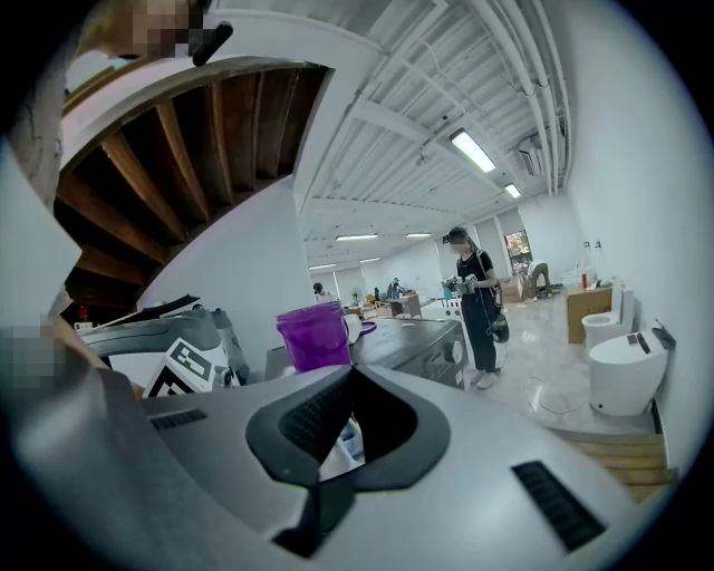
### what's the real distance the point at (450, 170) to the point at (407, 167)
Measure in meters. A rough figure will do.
About 0.8 m apart.

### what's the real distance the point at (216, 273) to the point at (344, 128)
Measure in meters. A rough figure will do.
About 1.7 m apart.

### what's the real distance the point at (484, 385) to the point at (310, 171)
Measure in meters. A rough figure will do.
About 3.0 m apart.

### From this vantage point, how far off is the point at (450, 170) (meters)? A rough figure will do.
2.3 m from the camera.

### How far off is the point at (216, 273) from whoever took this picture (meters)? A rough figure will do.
Estimated at 1.3 m.

